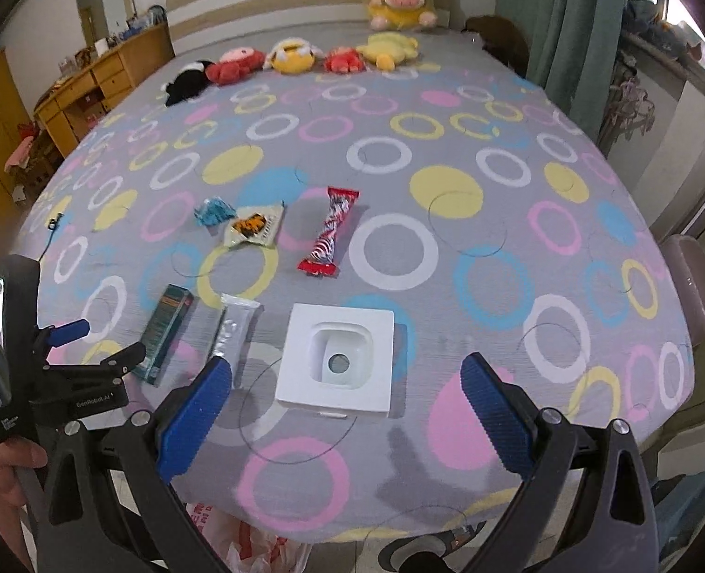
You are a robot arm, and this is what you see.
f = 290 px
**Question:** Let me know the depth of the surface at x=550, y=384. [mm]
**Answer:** approx. 238 mm

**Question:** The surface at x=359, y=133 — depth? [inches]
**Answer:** approx. 18.0 in

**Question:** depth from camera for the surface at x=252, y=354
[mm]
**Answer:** approx. 269 mm

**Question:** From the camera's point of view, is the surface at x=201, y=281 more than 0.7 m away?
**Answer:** no

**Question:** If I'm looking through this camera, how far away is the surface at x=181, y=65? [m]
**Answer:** approx. 0.978 m

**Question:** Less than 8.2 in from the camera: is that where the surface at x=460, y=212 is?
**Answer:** no

